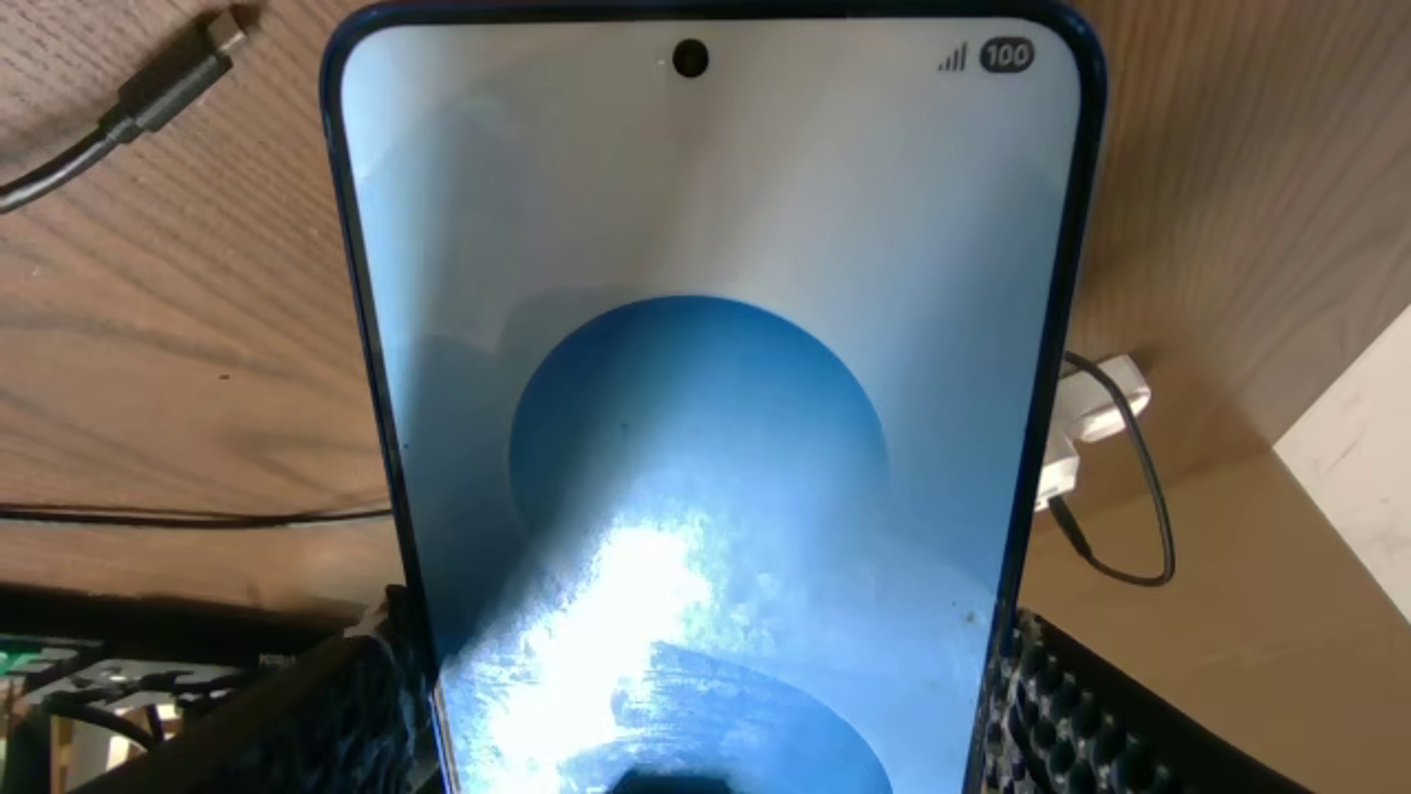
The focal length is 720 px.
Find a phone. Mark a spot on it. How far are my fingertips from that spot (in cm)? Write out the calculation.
Where the fingertips would meet: pixel (704, 651), depth ~ 9.5 cm
Phone: pixel (713, 210), depth ~ 6.6 cm
Forward = object depth - fingertip depth = 6.6 - 9.5 = -2.9 cm
Right of the fingertips ~ 0.1 cm
Down from the fingertips ~ -5.1 cm
Distance = sqrt(forward**2 + right**2 + down**2) = sqrt((-2.9)**2 + 0.1**2 + (-5.1)**2) = 5.9 cm
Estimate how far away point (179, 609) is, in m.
0.378
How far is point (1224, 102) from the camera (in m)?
0.251
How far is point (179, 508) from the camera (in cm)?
29.6
